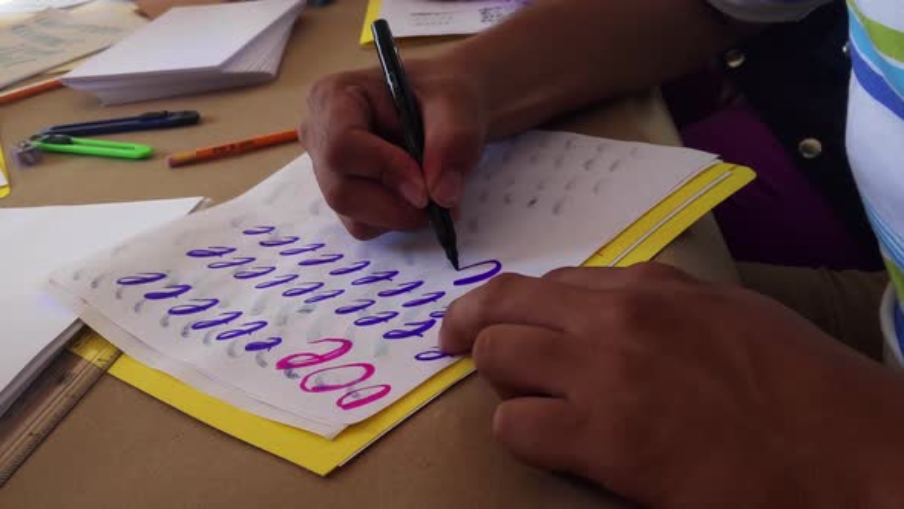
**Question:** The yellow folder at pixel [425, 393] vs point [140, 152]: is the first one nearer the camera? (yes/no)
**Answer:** Yes.

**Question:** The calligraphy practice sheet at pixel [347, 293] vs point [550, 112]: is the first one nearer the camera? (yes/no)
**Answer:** Yes.

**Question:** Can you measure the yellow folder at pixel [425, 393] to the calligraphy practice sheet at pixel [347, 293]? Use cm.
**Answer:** That's roughly 7.1 cm.

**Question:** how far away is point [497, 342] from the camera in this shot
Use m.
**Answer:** It's 0.361 m away.

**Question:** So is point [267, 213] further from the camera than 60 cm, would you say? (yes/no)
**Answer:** No.

